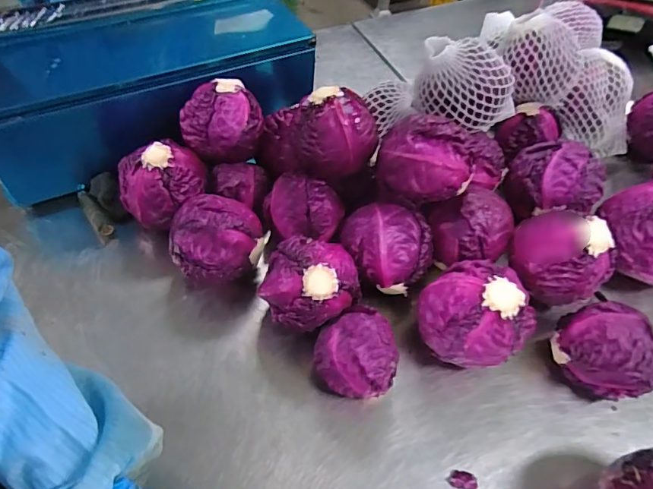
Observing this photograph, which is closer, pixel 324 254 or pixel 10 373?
pixel 10 373

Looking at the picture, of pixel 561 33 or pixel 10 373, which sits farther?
pixel 561 33

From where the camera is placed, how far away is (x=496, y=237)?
1.888 feet

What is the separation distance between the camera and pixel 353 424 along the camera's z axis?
0.51 metres

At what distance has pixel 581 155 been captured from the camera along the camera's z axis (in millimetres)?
617

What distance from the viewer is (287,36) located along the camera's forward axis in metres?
0.69

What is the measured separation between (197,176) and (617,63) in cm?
67.9

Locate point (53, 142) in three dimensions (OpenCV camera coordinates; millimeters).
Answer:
(-390, -146, 609)

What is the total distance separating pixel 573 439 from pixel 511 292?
184 mm

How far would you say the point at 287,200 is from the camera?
23.52 inches

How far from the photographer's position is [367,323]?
0.49 m

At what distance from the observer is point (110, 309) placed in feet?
1.86

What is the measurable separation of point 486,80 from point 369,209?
0.740 ft

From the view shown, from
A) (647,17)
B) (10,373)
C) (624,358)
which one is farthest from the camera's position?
(647,17)

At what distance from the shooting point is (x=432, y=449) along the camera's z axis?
50.3cm

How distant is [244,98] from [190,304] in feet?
0.97

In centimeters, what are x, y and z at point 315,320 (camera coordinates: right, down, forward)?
(-1.4, 8.6, 51.1)

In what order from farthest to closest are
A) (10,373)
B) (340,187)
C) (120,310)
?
(340,187) → (120,310) → (10,373)

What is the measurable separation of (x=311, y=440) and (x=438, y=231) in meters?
0.30

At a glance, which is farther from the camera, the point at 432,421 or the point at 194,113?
the point at 194,113

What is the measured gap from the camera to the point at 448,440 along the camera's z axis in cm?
51.1

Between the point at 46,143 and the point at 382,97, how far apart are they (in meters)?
0.49

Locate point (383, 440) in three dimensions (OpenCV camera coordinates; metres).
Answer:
(0.062, 0.216, 0.501)
